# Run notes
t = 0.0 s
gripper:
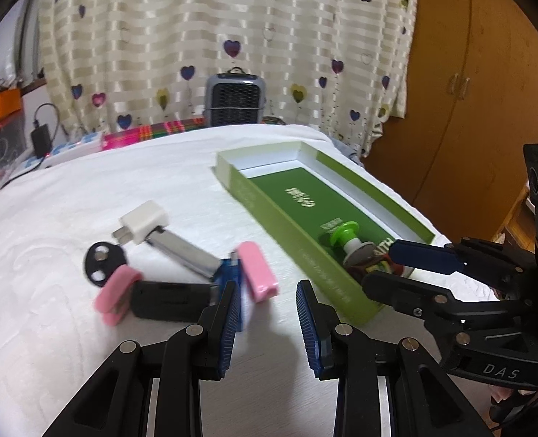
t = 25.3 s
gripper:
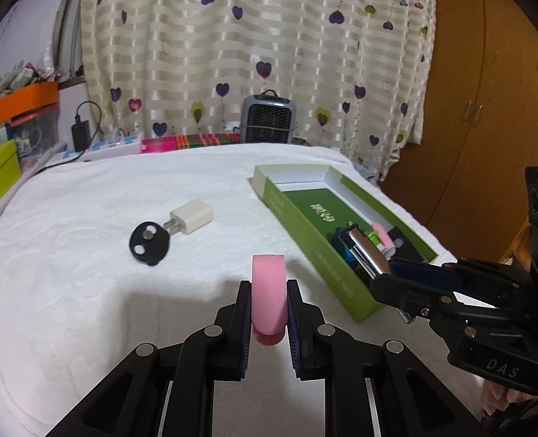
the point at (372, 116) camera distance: 852 millimeters
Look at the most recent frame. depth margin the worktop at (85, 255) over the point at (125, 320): 37 millimeters
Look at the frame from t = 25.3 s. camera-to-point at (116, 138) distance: 410 millimeters
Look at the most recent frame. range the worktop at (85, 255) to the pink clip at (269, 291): 211 millimeters
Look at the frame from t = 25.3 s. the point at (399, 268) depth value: 128 millimeters
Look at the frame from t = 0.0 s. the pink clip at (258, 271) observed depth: 160 millimeters
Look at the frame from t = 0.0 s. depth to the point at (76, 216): 193 millimeters
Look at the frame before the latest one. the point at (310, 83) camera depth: 699 millimeters
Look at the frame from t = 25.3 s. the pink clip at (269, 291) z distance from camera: 104 millimeters
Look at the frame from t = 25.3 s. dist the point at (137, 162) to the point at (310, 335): 398 millimeters
